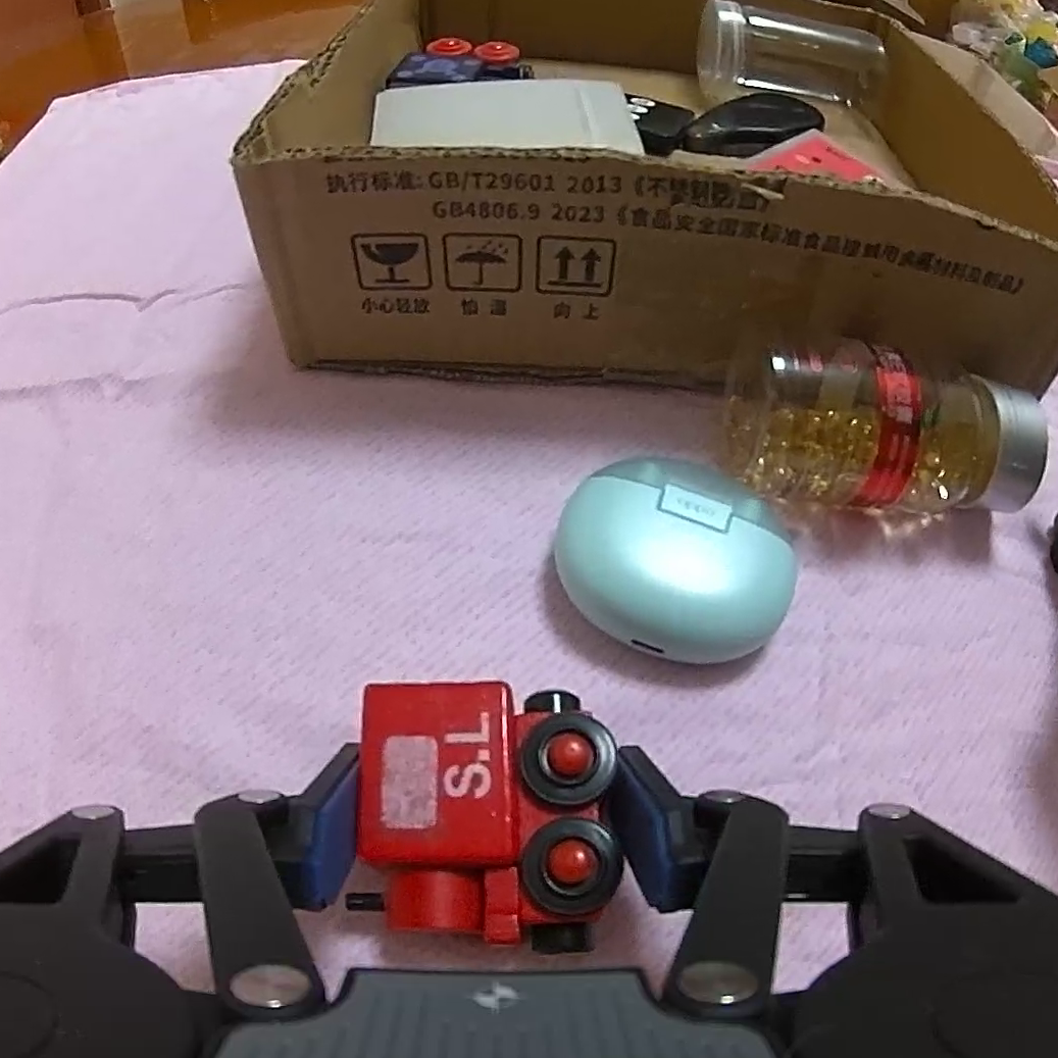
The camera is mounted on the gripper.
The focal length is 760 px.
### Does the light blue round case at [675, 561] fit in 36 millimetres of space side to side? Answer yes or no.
No.

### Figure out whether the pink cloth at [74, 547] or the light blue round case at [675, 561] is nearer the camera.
The light blue round case.

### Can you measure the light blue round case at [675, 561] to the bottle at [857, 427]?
60 millimetres.

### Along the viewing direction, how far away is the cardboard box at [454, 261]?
187 millimetres.

